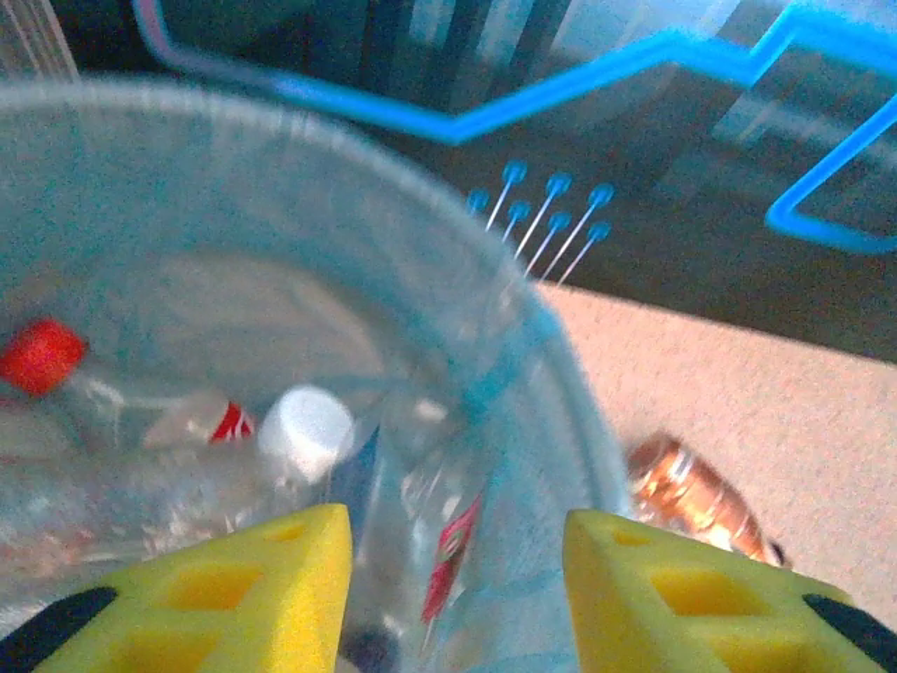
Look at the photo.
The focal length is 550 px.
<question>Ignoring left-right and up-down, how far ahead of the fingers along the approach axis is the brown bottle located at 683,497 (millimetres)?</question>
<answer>250mm</answer>
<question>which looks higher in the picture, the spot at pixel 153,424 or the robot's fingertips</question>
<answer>the spot at pixel 153,424</answer>
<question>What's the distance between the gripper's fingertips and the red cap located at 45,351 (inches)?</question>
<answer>8.4in</answer>
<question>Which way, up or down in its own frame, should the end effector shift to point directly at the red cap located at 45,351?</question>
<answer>down</answer>
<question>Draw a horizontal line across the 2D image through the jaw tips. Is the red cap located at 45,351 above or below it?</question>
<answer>above</answer>
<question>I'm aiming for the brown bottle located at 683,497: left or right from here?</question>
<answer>right</answer>
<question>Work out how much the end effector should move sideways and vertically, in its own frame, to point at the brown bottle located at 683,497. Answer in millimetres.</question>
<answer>right 174mm / down 226mm</answer>
